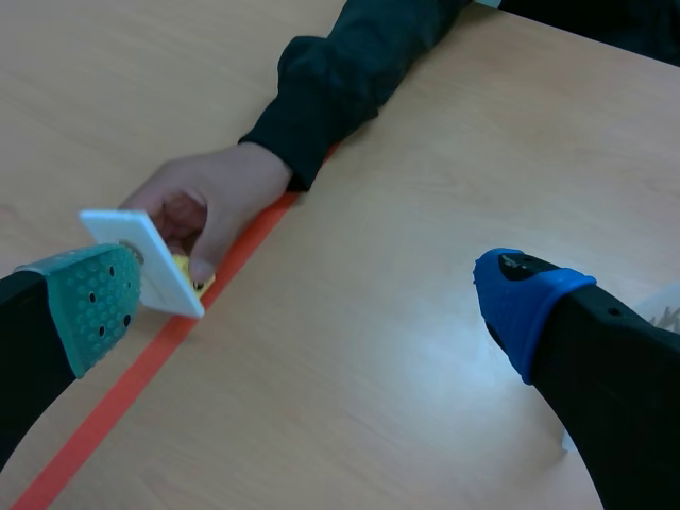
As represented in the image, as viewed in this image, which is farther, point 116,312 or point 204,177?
point 204,177

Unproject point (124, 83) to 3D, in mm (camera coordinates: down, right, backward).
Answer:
(-188, -246, -456)

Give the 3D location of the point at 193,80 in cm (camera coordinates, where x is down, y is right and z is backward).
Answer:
(-19.2, -17.0, -45.9)

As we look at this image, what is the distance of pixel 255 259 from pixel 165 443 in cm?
15.3

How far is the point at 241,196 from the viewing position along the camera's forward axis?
316 mm

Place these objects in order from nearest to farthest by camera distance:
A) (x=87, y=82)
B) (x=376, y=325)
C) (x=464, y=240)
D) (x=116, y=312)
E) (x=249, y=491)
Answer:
(x=116, y=312)
(x=249, y=491)
(x=376, y=325)
(x=464, y=240)
(x=87, y=82)

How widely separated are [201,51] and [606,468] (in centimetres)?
53.9

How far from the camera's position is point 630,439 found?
0.066 m

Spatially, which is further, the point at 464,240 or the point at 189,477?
the point at 464,240

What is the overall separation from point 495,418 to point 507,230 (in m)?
0.163

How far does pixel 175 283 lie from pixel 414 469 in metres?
0.207

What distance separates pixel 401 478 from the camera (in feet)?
0.924

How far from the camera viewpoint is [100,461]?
0.281m

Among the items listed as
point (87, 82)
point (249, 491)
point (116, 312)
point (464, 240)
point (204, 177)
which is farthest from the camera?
point (87, 82)

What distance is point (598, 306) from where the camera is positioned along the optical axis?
0.076 m

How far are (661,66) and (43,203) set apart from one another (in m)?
0.680

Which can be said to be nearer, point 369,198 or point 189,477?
point 189,477

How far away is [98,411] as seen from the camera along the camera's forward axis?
0.296m

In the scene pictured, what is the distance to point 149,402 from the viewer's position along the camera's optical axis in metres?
0.300

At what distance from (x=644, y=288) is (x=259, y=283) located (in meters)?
0.326

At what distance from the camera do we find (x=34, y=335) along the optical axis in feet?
0.257

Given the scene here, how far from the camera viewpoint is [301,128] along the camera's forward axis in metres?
0.351

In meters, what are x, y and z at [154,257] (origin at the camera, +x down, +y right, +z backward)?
(0.003, -0.123, -0.265)
